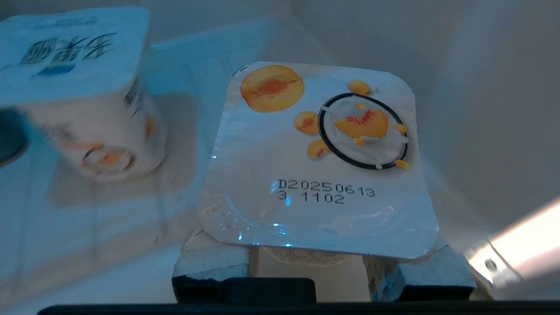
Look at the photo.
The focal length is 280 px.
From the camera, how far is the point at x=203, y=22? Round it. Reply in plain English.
Somewhere near 22 cm.
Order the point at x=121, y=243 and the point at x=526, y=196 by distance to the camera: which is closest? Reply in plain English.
The point at x=526, y=196 is in front.
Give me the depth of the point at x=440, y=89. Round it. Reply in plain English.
About 12 cm.
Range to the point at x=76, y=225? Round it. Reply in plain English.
About 13 cm from the camera.
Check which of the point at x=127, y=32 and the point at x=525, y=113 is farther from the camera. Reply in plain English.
The point at x=127, y=32.
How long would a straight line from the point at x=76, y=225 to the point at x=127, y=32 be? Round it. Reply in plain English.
approx 9 cm
